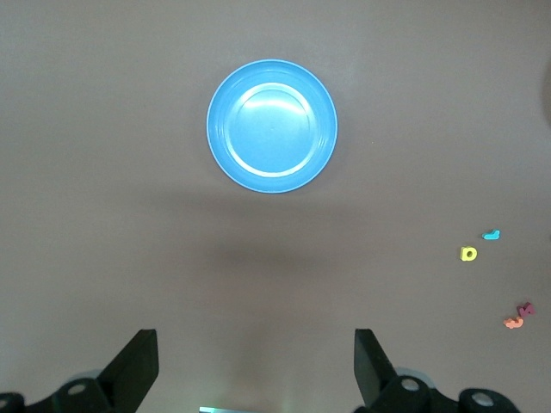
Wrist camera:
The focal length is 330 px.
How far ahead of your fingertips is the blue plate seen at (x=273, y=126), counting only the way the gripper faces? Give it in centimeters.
Along the gripper's pointing direction, the blue plate seen at (x=273, y=126) lies ahead of the fingertips by 37.3 centimeters.

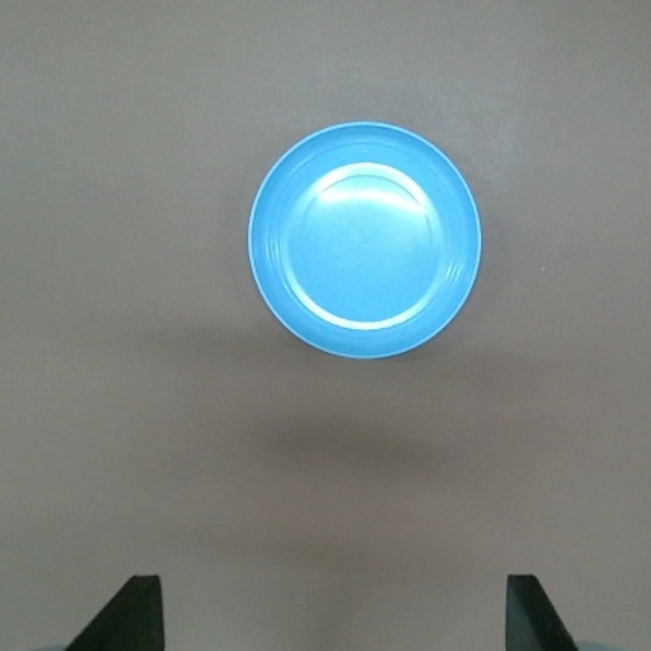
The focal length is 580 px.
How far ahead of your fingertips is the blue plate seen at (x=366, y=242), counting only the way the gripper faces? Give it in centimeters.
Along the gripper's pointing direction, the blue plate seen at (x=366, y=242) lies ahead of the fingertips by 36.3 centimeters.

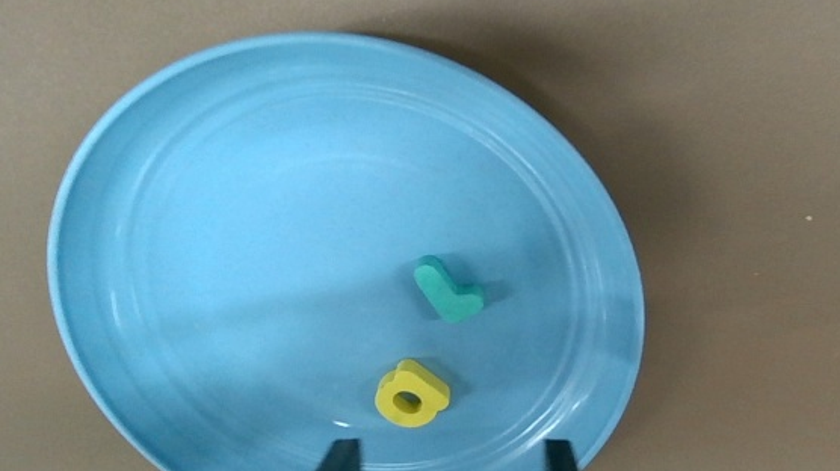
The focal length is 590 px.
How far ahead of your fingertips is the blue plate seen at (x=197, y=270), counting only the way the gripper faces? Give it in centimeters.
Along the gripper's pointing direction, the blue plate seen at (x=197, y=270) lies ahead of the fingertips by 5.0 centimeters.

